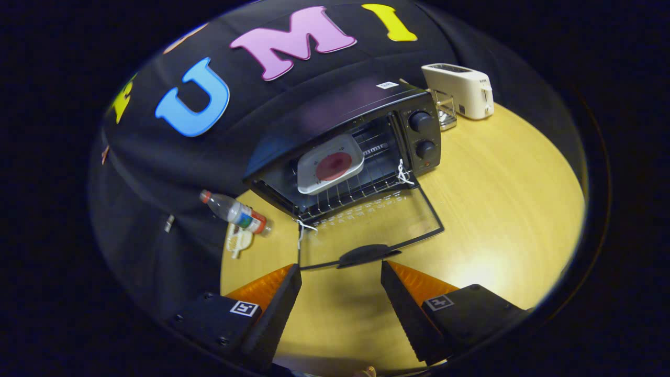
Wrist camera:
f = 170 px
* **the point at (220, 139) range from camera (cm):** 48.1
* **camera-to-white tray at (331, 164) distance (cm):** 37.4
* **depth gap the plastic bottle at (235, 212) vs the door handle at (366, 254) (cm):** 7.2
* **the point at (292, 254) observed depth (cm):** 34.9
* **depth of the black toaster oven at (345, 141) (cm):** 39.9
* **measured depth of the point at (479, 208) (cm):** 23.4
